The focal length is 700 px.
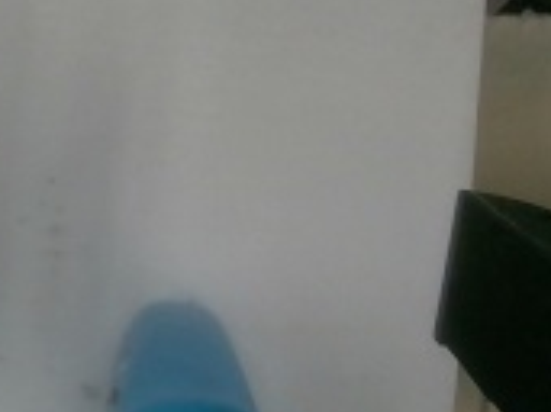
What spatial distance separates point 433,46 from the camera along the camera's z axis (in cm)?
33.2

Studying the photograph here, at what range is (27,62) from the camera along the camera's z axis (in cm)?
29.9

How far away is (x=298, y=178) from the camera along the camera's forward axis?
32.1 centimetres

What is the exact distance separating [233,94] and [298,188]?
5.1cm

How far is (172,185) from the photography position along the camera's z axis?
0.312 metres

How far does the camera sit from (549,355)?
0.090 m

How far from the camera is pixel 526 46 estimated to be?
18.07 inches

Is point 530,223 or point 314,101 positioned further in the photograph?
point 314,101

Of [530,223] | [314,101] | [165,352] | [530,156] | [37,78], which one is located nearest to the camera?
[530,223]

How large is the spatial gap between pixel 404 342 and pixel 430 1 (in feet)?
0.499

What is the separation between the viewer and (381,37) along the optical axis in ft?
1.075

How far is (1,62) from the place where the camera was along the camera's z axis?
297mm

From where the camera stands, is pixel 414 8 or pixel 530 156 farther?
pixel 530 156

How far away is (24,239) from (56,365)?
5.9 cm

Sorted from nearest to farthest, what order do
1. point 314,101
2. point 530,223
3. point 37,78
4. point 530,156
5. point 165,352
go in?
point 530,223 < point 165,352 < point 37,78 < point 314,101 < point 530,156

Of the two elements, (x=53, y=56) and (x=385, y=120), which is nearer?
(x=53, y=56)

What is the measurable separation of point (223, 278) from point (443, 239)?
9.8 centimetres

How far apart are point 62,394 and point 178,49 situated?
16.4 cm

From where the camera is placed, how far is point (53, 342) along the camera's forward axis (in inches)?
11.92

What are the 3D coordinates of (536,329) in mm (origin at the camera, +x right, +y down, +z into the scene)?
(30, 15, 93)

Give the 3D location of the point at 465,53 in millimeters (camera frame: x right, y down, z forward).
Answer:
(81, -68, 334)

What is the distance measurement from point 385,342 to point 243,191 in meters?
0.092

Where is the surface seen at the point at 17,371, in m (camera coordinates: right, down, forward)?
(-0.116, 0.075, 0.300)
